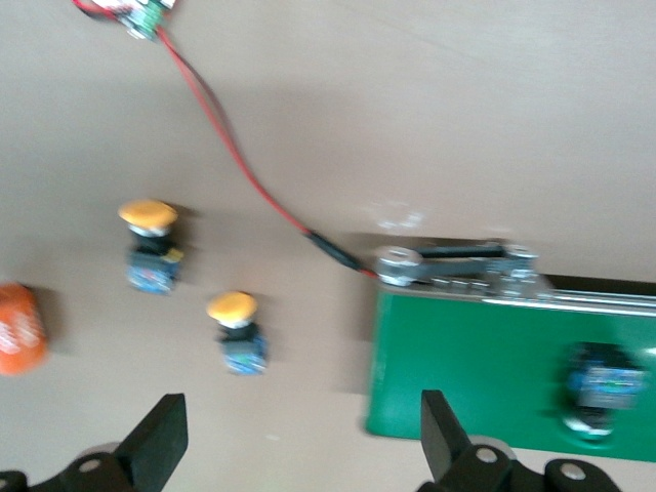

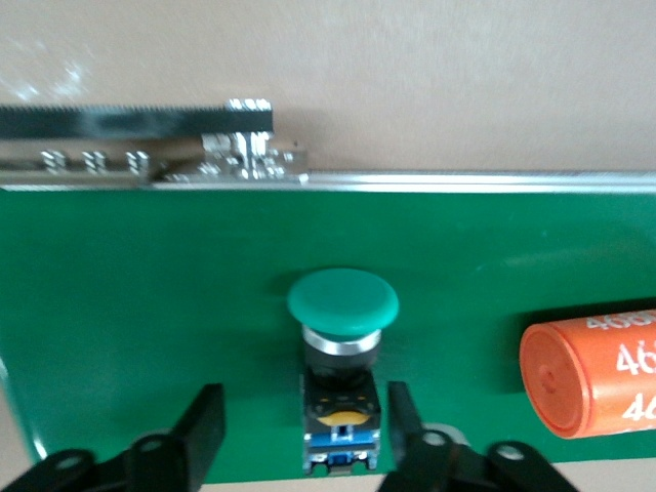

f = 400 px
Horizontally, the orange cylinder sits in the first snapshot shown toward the left.
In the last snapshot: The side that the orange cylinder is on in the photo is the right.
